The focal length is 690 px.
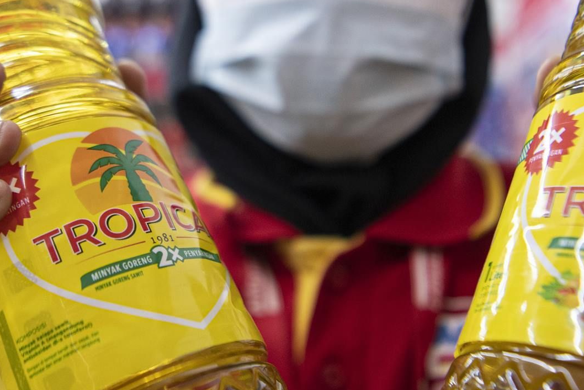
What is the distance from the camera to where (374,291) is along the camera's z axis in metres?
1.11

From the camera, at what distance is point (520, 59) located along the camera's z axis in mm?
5181

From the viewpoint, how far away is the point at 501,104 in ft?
19.5

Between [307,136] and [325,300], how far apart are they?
1.01ft

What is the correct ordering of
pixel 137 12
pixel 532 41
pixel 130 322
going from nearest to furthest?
pixel 130 322 < pixel 137 12 < pixel 532 41

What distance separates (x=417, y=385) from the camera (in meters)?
1.03

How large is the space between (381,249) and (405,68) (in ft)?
1.15

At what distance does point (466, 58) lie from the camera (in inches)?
57.7

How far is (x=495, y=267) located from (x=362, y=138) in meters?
0.68

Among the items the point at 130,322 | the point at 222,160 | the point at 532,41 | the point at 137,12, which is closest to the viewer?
the point at 130,322

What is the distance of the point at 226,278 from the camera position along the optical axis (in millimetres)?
642

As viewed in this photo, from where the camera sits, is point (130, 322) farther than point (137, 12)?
No

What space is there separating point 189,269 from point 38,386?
0.15 meters

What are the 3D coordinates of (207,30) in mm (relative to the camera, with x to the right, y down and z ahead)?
(-167, -329, 1377)

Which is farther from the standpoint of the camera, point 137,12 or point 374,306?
point 137,12

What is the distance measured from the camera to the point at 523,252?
559mm

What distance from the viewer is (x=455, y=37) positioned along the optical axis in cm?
132

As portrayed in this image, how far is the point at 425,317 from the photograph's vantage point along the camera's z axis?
1.07 metres

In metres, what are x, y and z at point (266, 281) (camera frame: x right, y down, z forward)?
(-0.04, 0.15, 1.17)

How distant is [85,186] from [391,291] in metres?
0.63

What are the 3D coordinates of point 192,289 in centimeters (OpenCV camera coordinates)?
(-8, 8, 59)

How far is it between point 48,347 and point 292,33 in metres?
0.80

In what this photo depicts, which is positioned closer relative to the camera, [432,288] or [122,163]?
[122,163]
